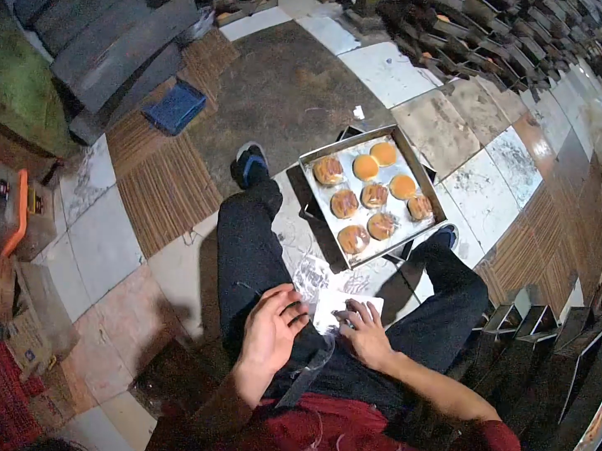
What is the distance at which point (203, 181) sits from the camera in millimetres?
922

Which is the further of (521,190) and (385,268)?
(521,190)

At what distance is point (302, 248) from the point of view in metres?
0.899

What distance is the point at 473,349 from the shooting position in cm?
49.6

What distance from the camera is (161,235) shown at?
870mm

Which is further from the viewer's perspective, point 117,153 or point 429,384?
point 117,153

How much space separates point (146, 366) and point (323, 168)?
990mm

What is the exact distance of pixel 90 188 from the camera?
0.875 meters

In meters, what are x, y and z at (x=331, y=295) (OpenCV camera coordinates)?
(0.066, 0.152, 0.534)

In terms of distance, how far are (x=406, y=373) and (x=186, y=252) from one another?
802 millimetres

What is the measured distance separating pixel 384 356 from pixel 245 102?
1.050 m

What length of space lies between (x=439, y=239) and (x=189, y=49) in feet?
4.863

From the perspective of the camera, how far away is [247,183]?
82.1 centimetres

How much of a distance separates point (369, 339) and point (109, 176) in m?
1.182

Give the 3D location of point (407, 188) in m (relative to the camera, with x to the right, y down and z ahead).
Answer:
(0.385, -0.137, 0.860)

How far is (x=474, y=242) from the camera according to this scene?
35.97 inches

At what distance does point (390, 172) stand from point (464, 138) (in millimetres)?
545

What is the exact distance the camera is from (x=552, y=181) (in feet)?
3.314

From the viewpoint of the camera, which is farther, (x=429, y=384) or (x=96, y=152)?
(x=96, y=152)

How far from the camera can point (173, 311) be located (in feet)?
2.623

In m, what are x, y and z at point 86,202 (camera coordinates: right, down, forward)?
(-0.997, -0.107, 0.863)
